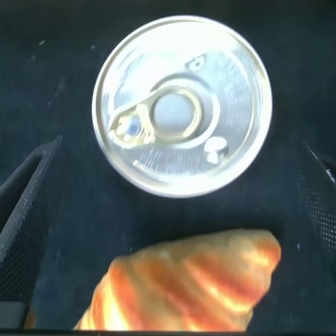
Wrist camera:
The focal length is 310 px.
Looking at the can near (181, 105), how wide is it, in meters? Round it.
0.07 m.
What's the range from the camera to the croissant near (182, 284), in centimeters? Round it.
15 cm.
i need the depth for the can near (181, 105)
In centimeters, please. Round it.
12 cm.
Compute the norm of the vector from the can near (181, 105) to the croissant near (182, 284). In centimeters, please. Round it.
8 cm.
